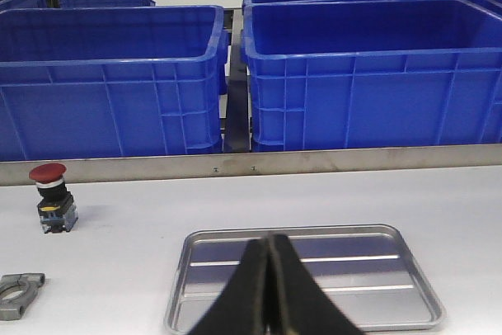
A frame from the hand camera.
| side offset from the fingertips to the silver-grey ribbed tray @ <363, 265> | Right: 99 mm. |
| jaw tips to the silver-grey ribbed tray @ <363, 265> forward along the approach axis | 253 mm. |
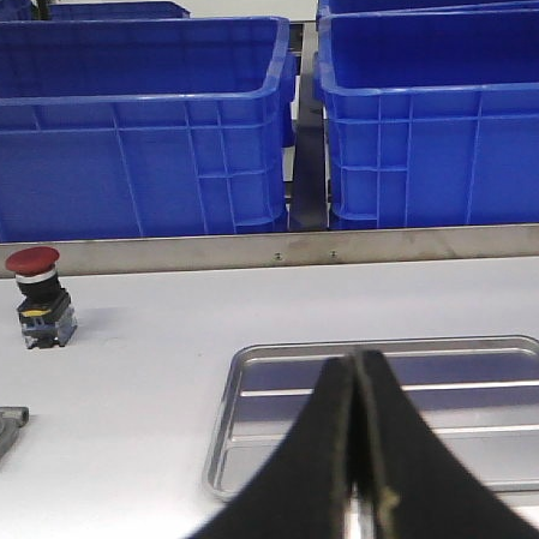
| side offset from the fingertips to the silver-grey ribbed tray @ <493, 395> | Right: 99 mm. |
| jaw tips to the silver-grey ribbed tray @ <493, 395> forward along the approach axis | 252 mm. |
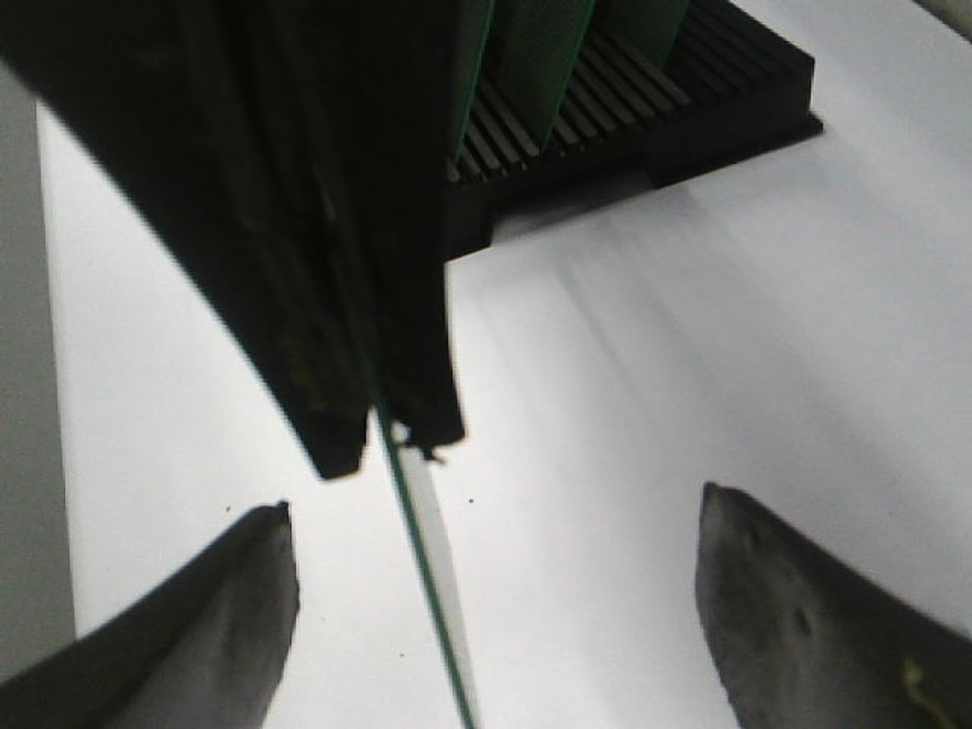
| side offset from the fingertips to the black rack @ <726, 102> | Right: 107 mm. |
| jaw tips to the black rack @ <726, 102> forward along the approach axis | 265 mm. |
